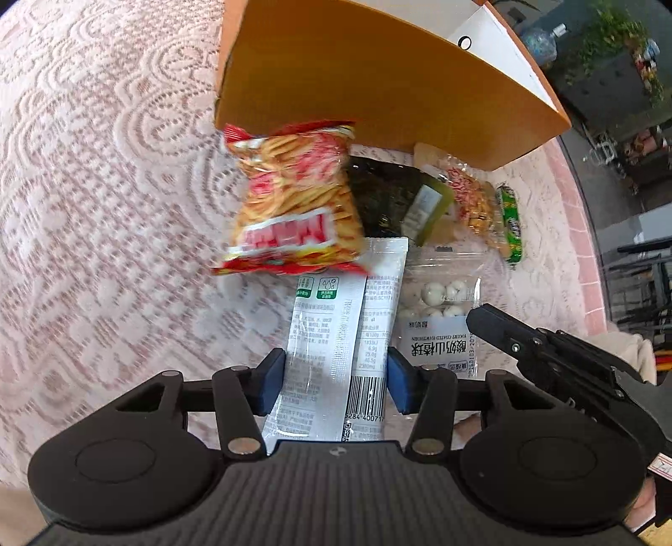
How far is the surface at (366, 106) from me, looking through this camera, in mm?
=> 191
From the camera's point of view, how much farther is the surface at (569, 159) than the surface at (135, 326), in mm?
=> 1500
please estimate depth for the surface at (445, 32)
Measure in mm.
=> 308
How far off is the surface at (436, 247) from whoever took this picture, in mm?
=> 230
In the actual world, the surface at (135, 326) is how far from the surface at (366, 106), in mm?
=> 196
